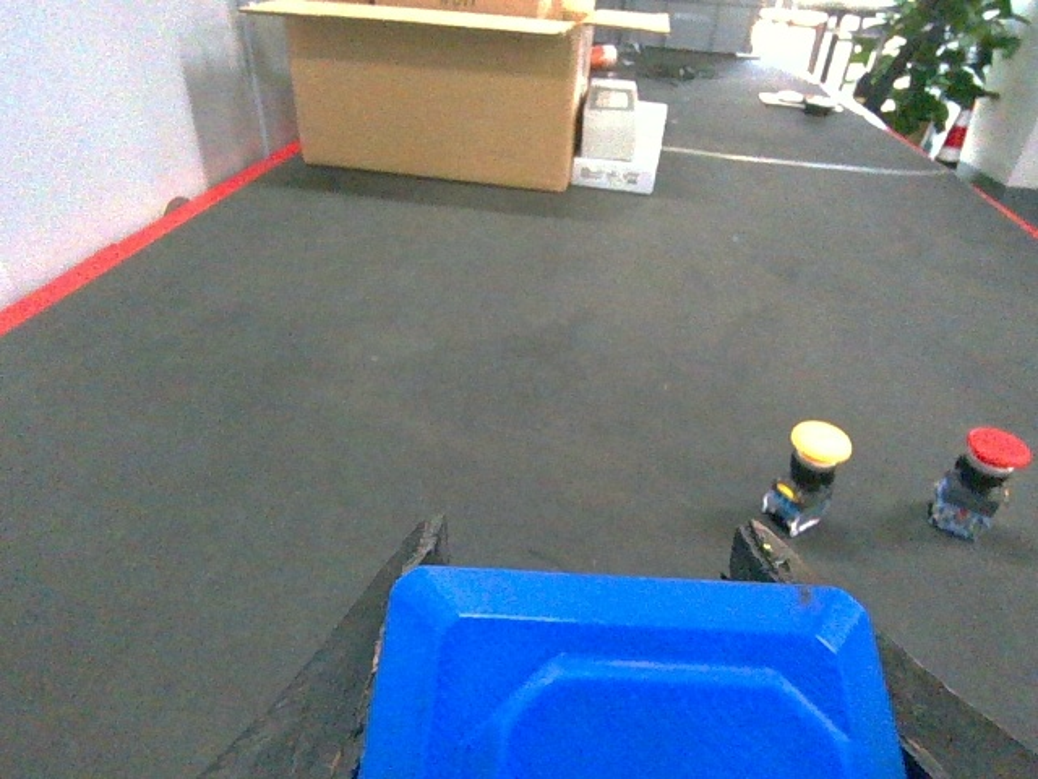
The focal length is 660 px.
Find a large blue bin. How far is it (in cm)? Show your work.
Pixel: (516, 674)
Edge pixels: (378, 673), (879, 673)
Size in the image = 879 - 378 = 501 px
True size ≈ 5.0 cm
Distance = focal length · true size / size in the image = 660 · 5.0 / 501 = 6.6 cm
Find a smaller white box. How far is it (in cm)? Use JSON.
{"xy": [600, 174], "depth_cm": 110.9}
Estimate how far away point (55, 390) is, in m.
0.581
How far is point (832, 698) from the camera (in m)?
0.066
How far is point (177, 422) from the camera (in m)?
0.553
